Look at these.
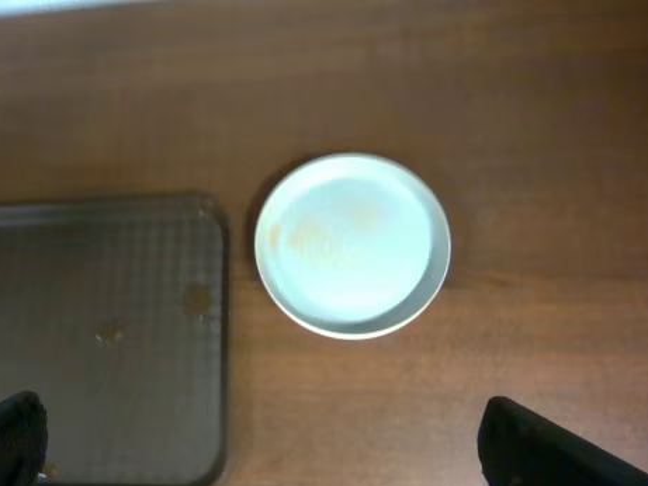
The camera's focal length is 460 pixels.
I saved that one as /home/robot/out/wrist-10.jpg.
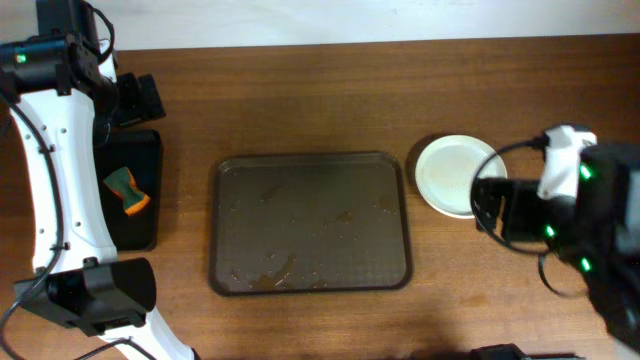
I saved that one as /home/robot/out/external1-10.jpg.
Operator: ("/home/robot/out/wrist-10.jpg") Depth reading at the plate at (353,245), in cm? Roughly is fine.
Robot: 47
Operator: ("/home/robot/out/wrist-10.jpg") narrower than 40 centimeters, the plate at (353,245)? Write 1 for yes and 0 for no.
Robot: 1
